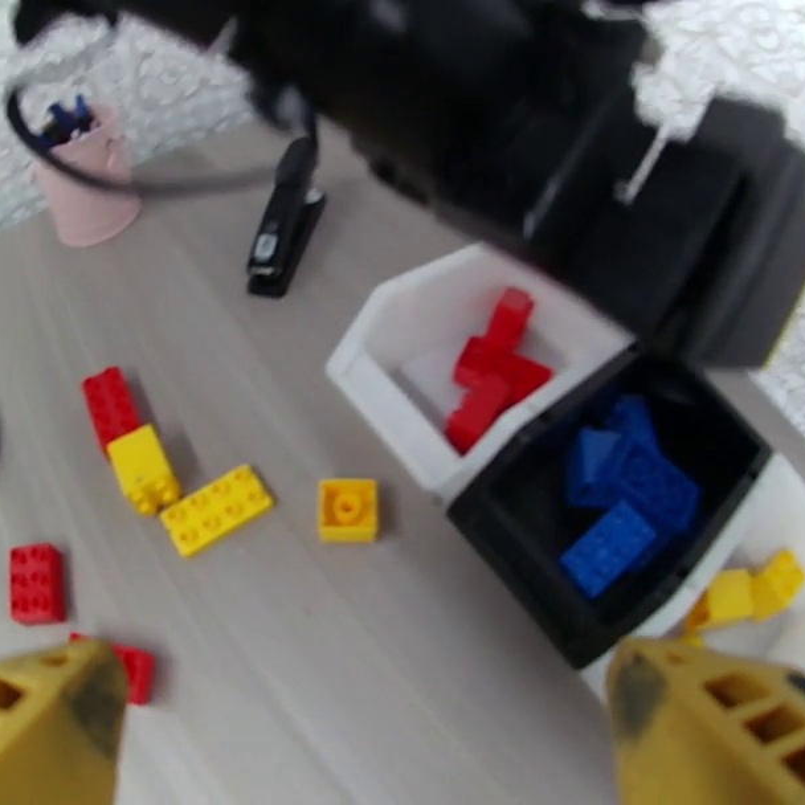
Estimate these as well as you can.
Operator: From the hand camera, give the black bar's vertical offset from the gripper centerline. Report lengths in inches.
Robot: 0.7 inches up
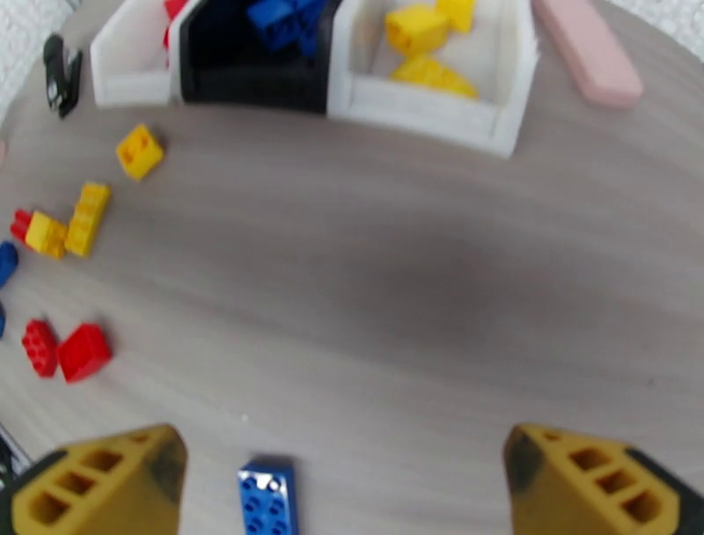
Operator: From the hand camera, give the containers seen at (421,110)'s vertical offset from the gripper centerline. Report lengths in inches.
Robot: 3.1 inches up
